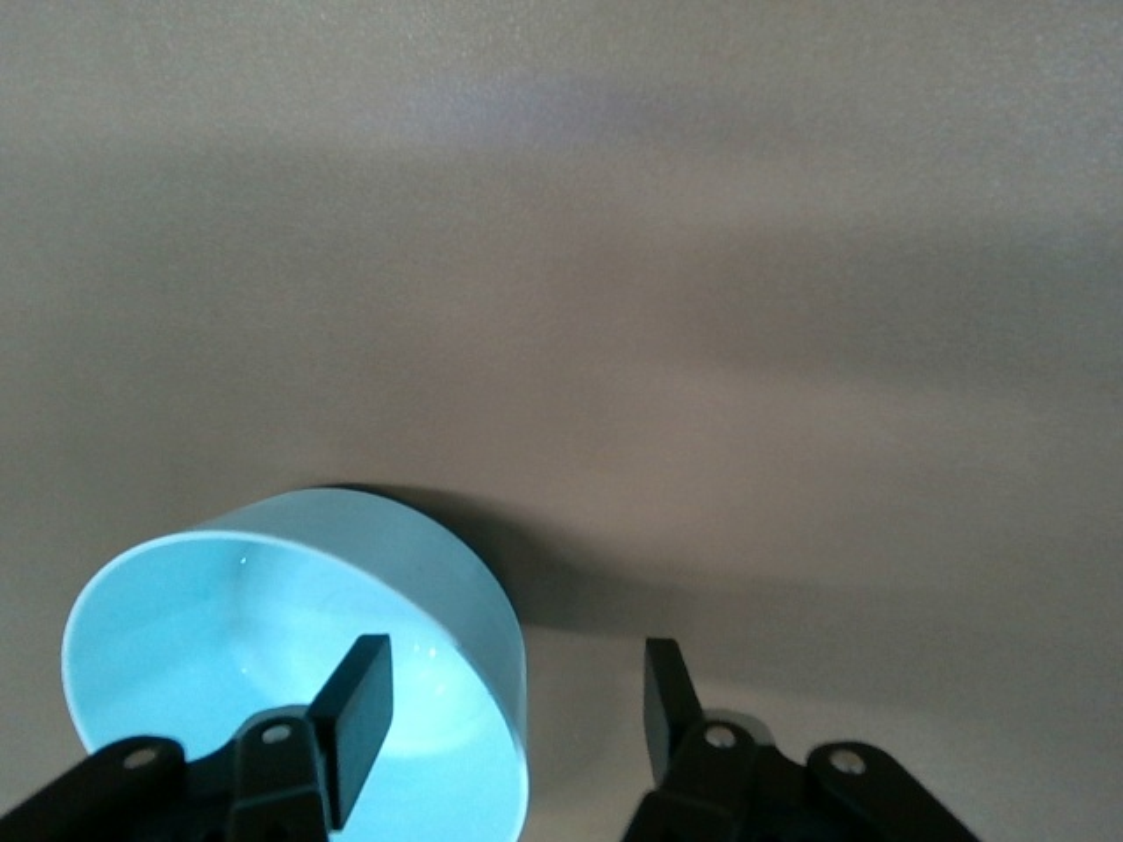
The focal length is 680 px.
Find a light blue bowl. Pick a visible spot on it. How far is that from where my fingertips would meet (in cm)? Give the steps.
Where the fingertips would meet: at (521, 670), depth ≈ 16.4 cm
Light blue bowl: at (216, 623), depth ≈ 20.4 cm
Forward = object depth - fingertip depth = 20.4 - 16.4 = 4.0 cm
Right of the fingertips ≈ -9.5 cm
Down from the fingertips ≈ 0.1 cm
Total distance = √(forward² + right² + down²) = √(4.0² + (-9.5)² + 0.1²) = 10.3 cm
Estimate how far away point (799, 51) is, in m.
0.130
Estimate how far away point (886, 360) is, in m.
0.148
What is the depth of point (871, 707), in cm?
18.1
